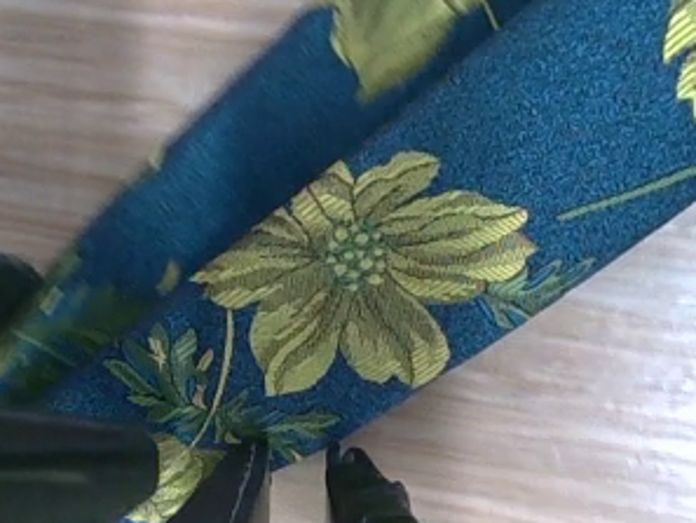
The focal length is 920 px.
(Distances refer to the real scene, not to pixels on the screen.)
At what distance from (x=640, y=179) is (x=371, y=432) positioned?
0.188 feet

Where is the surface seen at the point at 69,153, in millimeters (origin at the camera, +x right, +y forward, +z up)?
(-45, 147, 17)

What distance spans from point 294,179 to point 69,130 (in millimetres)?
39

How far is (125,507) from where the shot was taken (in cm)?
12.8

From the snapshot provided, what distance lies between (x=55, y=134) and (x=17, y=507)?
6.4 cm

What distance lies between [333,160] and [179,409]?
0.141 ft

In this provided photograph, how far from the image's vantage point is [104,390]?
135 millimetres

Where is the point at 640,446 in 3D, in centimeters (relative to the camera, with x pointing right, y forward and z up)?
(4.5, 14.1, -2.9)

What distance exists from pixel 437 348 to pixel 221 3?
0.197ft

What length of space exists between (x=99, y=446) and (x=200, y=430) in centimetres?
2.2

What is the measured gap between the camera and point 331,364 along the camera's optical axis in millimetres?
131

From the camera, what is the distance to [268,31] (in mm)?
139

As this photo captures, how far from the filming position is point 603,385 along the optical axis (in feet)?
0.46

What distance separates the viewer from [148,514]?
142mm

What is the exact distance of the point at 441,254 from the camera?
125 mm

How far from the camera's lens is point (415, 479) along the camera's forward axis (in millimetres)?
148

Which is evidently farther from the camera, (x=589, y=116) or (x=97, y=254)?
(x=97, y=254)

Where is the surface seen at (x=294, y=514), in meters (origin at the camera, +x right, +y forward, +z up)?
(-0.009, 0.152, -0.043)

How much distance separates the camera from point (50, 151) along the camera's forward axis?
0.15 m

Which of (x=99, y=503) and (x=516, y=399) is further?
(x=516, y=399)
